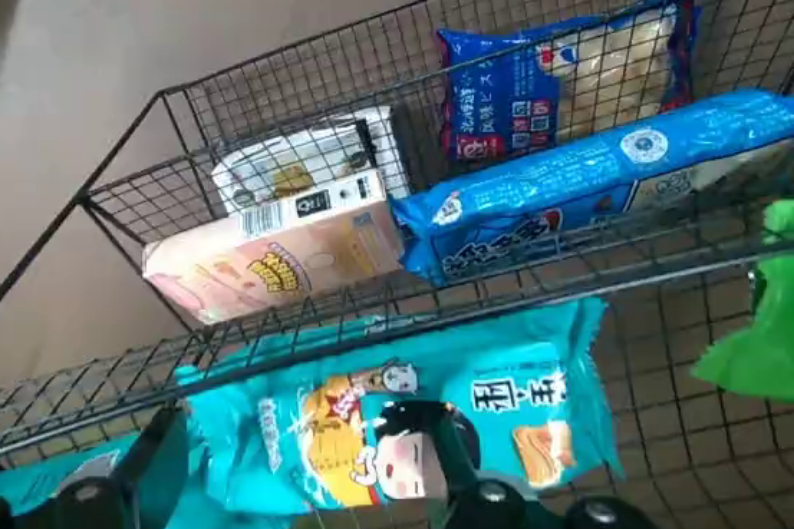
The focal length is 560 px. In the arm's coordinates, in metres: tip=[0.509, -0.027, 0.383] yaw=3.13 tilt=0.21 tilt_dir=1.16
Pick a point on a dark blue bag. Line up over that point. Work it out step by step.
Dark blue bag: at (508, 95)
Spot straight below the gripper: (307, 426)
Error right in the picture ≈ 0.113 m
Error up in the picture ≈ 0.069 m
Picture right, in the arm's axes = (cos(yaw), sin(yaw)) = (cos(3.13), sin(3.13)) = (-1.000, 0.012)
Picture up, in the arm's axes = (-sin(yaw), cos(yaw)) = (-0.012, -1.000)
Move = error right · picture right + error up · picture up = 0.113 · (-1.000, 0.012) + 0.069 · (-0.012, -1.000) = (-0.114, -0.068) m
Target = tip + move = (0.509, -0.027) + (-0.114, -0.068) = (0.395, -0.095) m
Length of the move = √((-0.114)² + (-0.068)²) = 0.133 m
Lined up to begin with (within 0.02 m)? 0.133 ≥ 0.02, so no
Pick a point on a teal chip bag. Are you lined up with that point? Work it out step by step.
Teal chip bag: at (379, 439)
Spot straight below the gripper: (307, 426)
Error right in the picture ≈ 0.020 m
Error up in the picture ≈ -0.002 m
Picture right, in the arm's axes = (cos(yaw), sin(yaw)) = (cos(3.13), sin(3.13)) = (-1.000, 0.012)
Picture up, in the arm's axes = (-sin(yaw), cos(yaw)) = (-0.012, -1.000)
Move = error right · picture right + error up · picture up = 0.020 · (-1.000, 0.012) + (-0.002) · (-0.012, -1.000) = (-0.020, 0.002) m
Target = tip + move = (0.509, -0.027) + (-0.020, 0.002) = (0.489, -0.025) m
Length of the move = √((-0.020)² + 0.002²) = 0.02010 m
Lined up (within 0.02 m)? 0.02010 ≥ 0.02, so no
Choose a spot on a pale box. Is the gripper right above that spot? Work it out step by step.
Pale box: at (280, 251)
Spot straight below the gripper: (307, 426)
Error right in the picture ≈ -0.041 m
Error up in the picture ≈ -0.013 m (measured in the arm's xy plane; from this camera angle, the point appears above the landing spot)
Picture right, in the arm's axes = (cos(yaw), sin(yaw)) = (cos(3.13), sin(3.13)) = (-1.000, 0.012)
Picture up, in the arm's axes = (-sin(yaw), cos(yaw)) = (-0.012, -1.000)
Move = error right · picture right + error up · picture up = -0.041 · (-1.000, 0.012) + (-0.013) · (-0.012, -1.000) = (0.041, 0.013) m
Target = tip + move = (0.509, -0.027) + (0.041, 0.013) = (0.550, -0.014) m
Length of the move = √(0.041² + 0.013²) = 0.043 m
Lined up (within 0.02 m)? 0.043 ≥ 0.02, so no
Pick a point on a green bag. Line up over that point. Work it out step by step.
Green bag: at (760, 346)
Spot straight below the gripper: (307, 426)
Error right in the picture ≈ 0.116 m
Error up in the picture ≈ 0.028 m
Picture right, in the arm's axes = (cos(yaw), sin(yaw)) = (cos(3.13), sin(3.13)) = (-1.000, 0.012)
Picture up, in the arm's axes = (-sin(yaw), cos(yaw)) = (-0.012, -1.000)
Move = error right · picture right + error up · picture up = 0.116 · (-1.000, 0.012) + 0.028 · (-0.012, -1.000) = (-0.116, -0.027) m
Target = tip + move = (0.509, -0.027) + (-0.116, -0.027) = (0.393, -0.054) m
Length of the move = √((-0.116)² + (-0.027)²) = 0.119 m
Lined up to begin with (within 0.02 m)? 0.119 ≥ 0.02, so no
